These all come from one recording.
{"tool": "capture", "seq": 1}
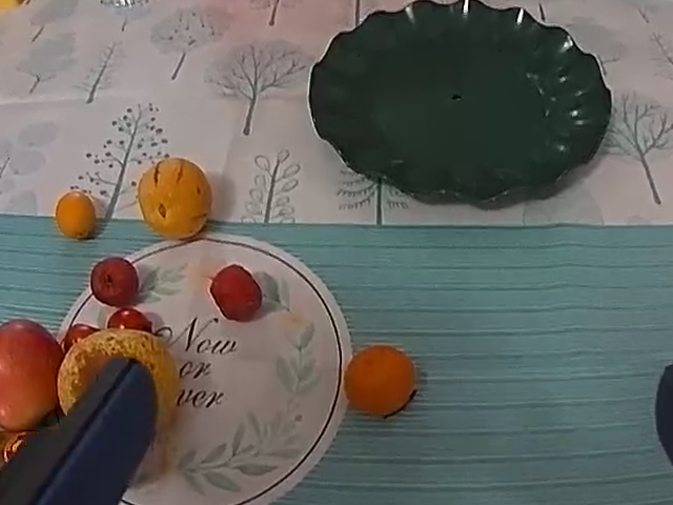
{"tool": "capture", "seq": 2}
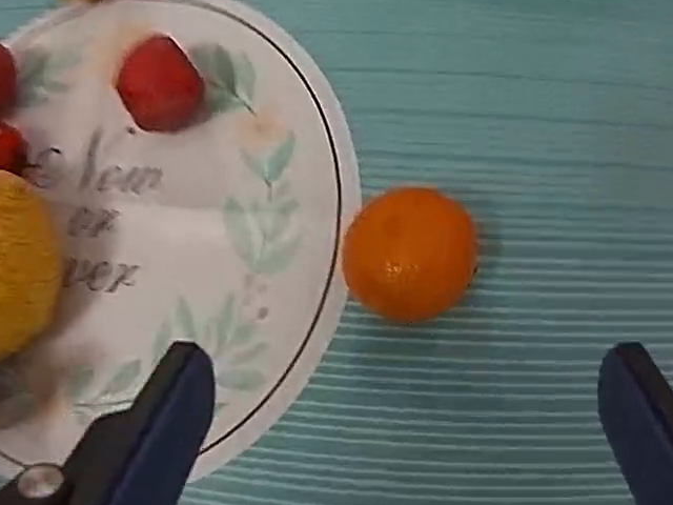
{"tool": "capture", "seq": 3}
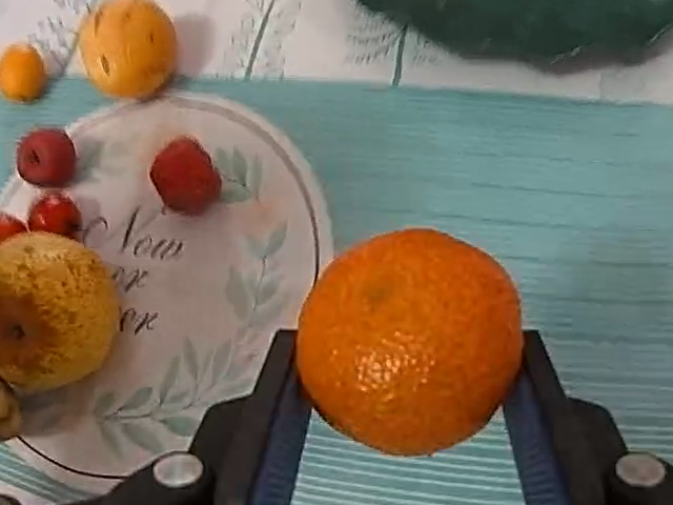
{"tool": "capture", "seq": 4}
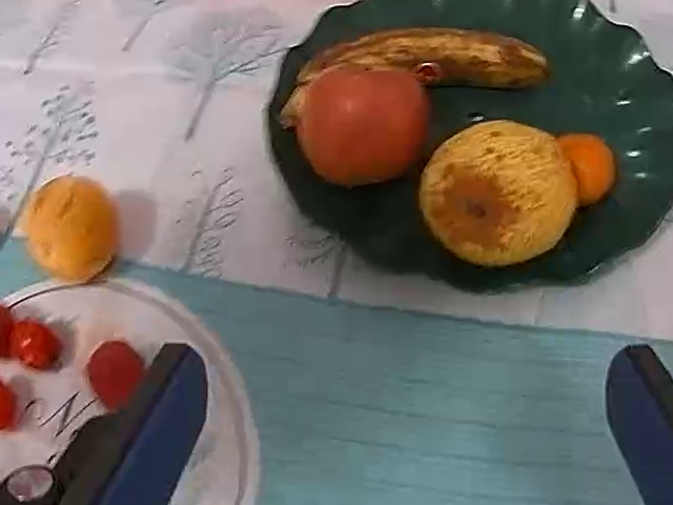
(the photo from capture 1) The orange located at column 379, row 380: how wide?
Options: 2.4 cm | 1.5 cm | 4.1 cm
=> 4.1 cm
